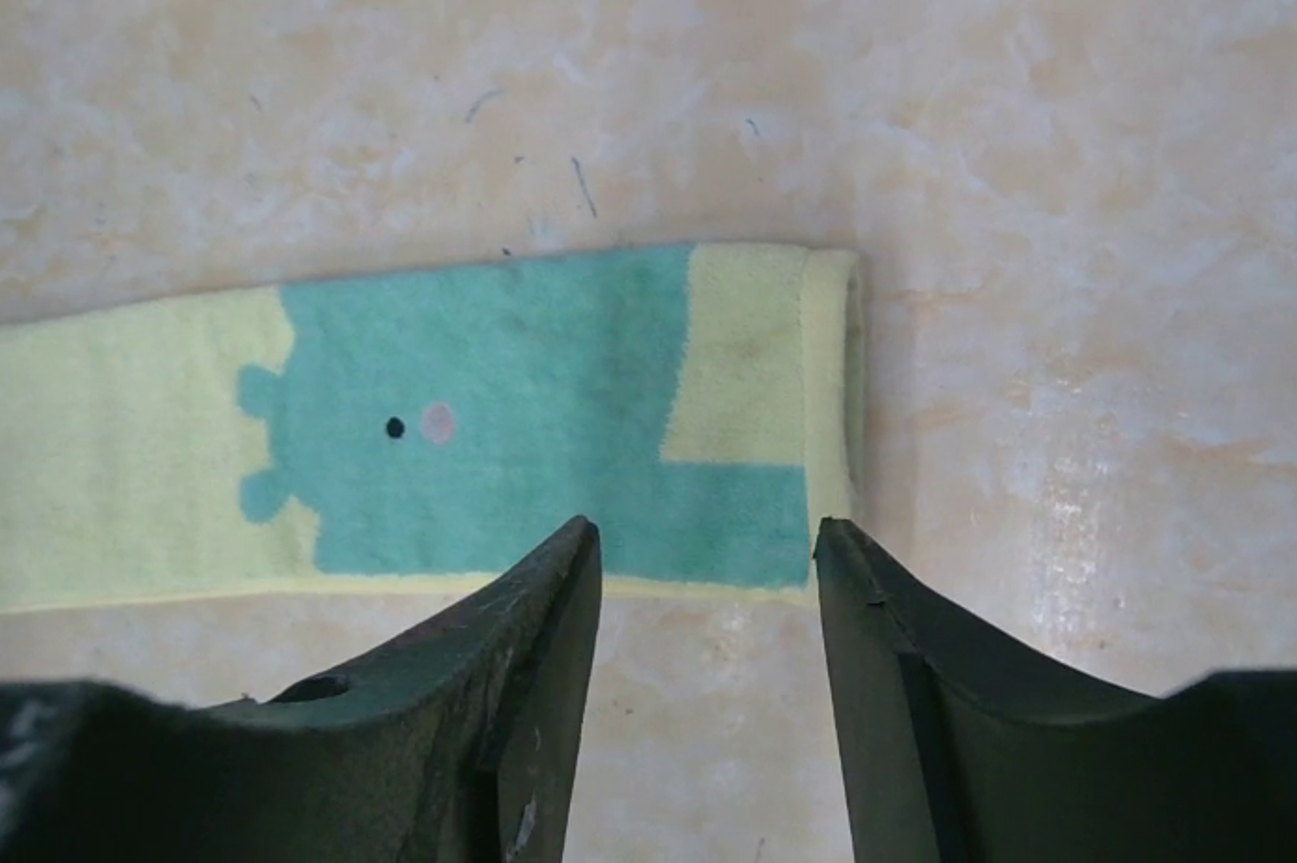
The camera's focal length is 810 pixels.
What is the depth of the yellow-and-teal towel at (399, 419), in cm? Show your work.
Real span ≈ 12.3 cm
Endpoints: (396, 274), (403, 589)
Apparent span = sqrt((403 - 396)^2 + (589 - 274)^2) = 315 px
Depth = focal length * real span / apparent span = 810 * 12.3 / 315 = 31.6 cm
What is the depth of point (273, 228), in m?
0.330
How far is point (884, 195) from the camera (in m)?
0.275
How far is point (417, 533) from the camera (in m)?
0.313
